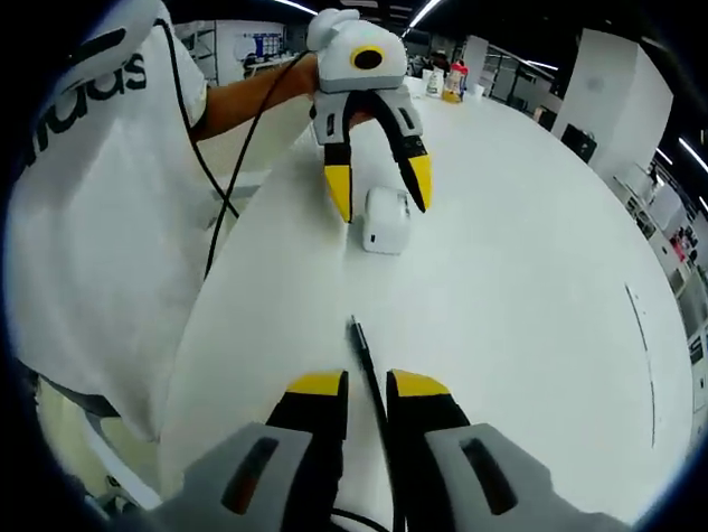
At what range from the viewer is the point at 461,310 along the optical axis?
163mm

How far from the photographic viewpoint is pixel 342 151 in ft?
0.553

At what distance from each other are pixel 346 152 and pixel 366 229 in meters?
0.062

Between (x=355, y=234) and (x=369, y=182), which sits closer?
(x=355, y=234)

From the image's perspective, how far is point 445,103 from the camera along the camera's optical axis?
0.662m

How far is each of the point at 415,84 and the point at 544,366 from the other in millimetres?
1199

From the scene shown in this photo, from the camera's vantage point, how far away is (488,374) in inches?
5.18

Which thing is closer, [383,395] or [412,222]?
[383,395]

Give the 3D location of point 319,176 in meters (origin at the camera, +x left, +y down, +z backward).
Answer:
(0.041, -0.105, -0.261)

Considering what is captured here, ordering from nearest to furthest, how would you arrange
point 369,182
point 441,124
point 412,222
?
point 412,222
point 369,182
point 441,124

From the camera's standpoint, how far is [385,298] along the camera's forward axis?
16.7 cm

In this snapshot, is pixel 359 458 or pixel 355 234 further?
pixel 355 234

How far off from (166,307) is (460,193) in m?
0.349

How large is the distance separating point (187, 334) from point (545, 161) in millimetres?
790

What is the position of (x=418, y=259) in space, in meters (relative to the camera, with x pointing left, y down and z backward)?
(-0.054, -0.006, -0.191)

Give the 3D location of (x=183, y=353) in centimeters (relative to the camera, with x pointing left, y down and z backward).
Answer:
(12.2, 6.1, -12.8)

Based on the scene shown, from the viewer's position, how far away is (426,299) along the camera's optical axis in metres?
0.168

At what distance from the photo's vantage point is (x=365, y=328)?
0.499 feet

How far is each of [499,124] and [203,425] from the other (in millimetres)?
984

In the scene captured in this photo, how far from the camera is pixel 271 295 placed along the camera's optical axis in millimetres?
163

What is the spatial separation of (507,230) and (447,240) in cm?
9.1

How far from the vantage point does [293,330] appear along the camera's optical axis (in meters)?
0.148

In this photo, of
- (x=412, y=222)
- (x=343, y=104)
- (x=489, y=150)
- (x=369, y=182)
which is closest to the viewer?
(x=343, y=104)
